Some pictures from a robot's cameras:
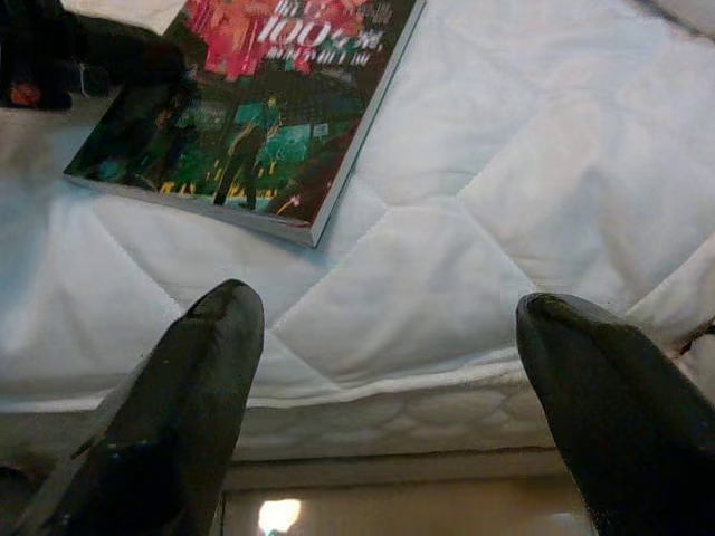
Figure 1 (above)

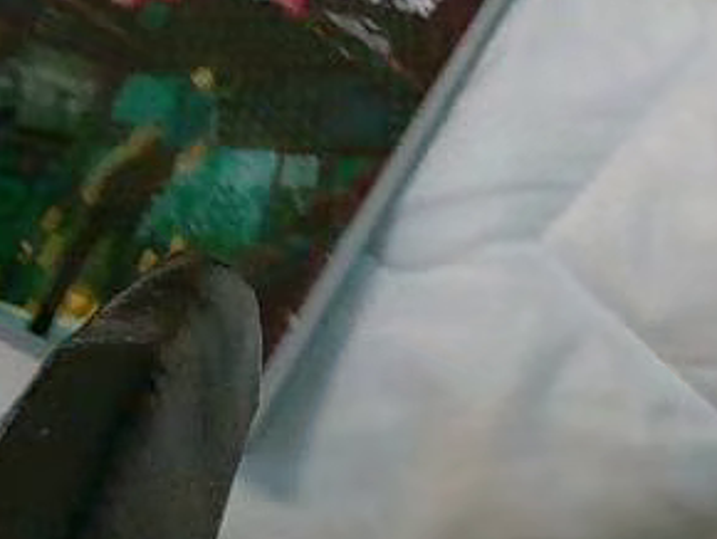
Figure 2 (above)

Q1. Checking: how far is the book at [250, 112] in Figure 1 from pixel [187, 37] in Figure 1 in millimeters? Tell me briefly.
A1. That's roughly 74 millimeters.

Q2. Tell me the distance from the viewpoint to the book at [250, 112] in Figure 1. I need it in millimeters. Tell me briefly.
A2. Depth: 241 millimeters.

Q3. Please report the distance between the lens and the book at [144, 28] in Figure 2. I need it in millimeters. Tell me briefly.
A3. I'd say 257 millimeters.

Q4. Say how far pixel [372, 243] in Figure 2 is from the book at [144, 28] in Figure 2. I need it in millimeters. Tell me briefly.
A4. approx 80 millimeters

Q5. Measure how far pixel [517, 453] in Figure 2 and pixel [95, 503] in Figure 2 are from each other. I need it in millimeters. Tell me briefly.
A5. That's roughly 180 millimeters.

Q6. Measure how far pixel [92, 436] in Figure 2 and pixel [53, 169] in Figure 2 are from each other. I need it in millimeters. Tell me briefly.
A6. Roughly 176 millimeters.

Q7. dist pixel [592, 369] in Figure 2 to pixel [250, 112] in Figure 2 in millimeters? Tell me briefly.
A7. Approximately 101 millimeters.

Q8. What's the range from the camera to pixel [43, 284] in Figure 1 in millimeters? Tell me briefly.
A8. Somewhere near 222 millimeters.

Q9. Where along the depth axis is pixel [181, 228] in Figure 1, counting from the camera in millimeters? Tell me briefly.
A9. The depth is 228 millimeters.

